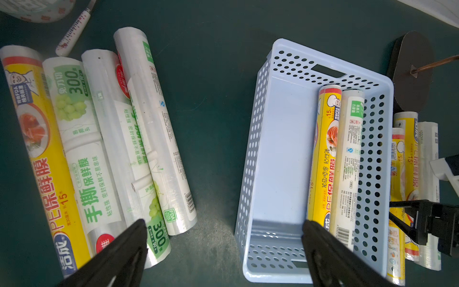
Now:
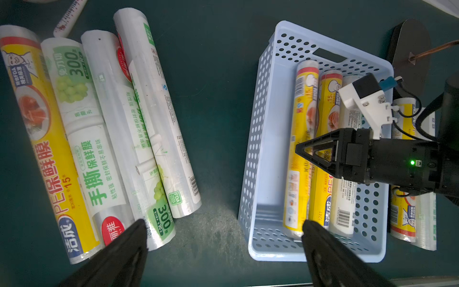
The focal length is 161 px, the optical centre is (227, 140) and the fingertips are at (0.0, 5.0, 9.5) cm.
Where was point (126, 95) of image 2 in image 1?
[124, 112]
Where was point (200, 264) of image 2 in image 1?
[196, 281]
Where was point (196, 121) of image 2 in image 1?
[194, 136]
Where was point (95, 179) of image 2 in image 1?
[91, 196]
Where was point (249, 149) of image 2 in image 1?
[246, 165]
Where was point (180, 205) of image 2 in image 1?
[175, 222]
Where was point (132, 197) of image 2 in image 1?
[127, 214]
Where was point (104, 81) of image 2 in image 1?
[103, 99]
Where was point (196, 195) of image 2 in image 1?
[192, 212]
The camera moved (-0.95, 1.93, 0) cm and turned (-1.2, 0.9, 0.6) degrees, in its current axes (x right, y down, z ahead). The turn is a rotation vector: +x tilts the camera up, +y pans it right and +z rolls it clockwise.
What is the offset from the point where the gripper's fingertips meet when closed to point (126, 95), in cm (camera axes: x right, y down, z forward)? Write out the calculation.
In image 1: (124, 112)
Lens distortion: small
With the camera's turn undone = (124, 112) rotated by (1.2, -0.9, -0.6) degrees = (120, 109)
Parallax in y = 109 - 95 = 14 px
Pixels from centre = 109 - 140 = -31 px
Depth = (focal length · move down - pixels from centre · move ahead) / parallax = (161 · 1.93 - (-31) · 0) / 14 = (310.73 - 0) / 14 = 310.73 / 14 = 22.2 cm
Right of the camera ≈ -14.0 cm
Down from the camera ≈ -5.9 cm
Offset = (right, down, depth) - fingertips = (-14.0, -5.9, 22.2) - (0.0, 5.0, 9.5) = (-14.0, -10.9, 12.7) cm
If I closed now, would that point be between the fingertips? no
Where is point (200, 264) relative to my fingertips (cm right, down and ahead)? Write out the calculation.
In image 1: (196, 281)
Lens distortion: small, but non-square pixels can throw off triangulation
Depth by eye ≈ 28.2 cm
Right of the camera ≈ -4.7 cm
Down from the camera ≈ 20.4 cm
Offset = (right, down, depth) - fingertips = (-4.7, 20.4, 28.2) - (0.0, 5.0, 9.5) = (-4.7, 15.4, 18.7) cm
If I closed now, would that point be between the fingertips? no
